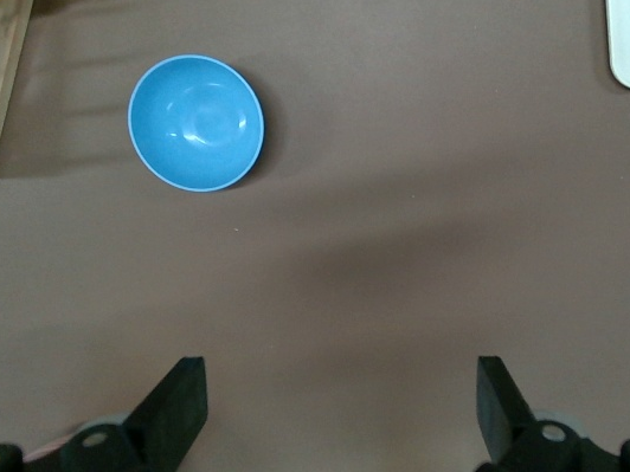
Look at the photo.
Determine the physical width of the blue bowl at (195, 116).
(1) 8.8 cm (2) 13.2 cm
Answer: (2) 13.2 cm
